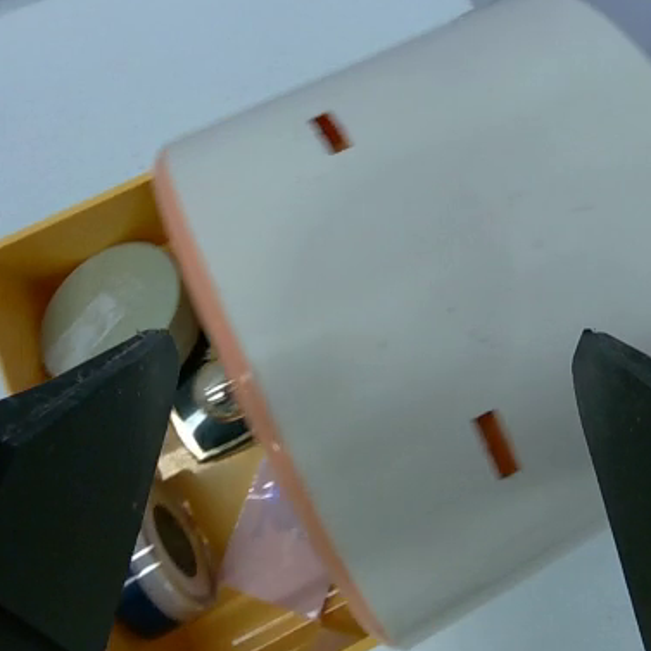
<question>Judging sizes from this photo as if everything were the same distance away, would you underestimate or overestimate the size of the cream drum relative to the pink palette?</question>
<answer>overestimate</answer>
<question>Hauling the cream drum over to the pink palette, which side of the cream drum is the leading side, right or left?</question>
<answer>left</answer>
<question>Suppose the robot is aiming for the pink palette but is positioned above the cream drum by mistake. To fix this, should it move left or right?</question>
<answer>left</answer>
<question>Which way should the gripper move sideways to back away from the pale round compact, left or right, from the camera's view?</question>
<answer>right</answer>
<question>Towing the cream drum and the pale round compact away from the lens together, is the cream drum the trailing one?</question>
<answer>yes</answer>
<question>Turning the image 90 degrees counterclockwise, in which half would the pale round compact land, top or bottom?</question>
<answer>bottom</answer>
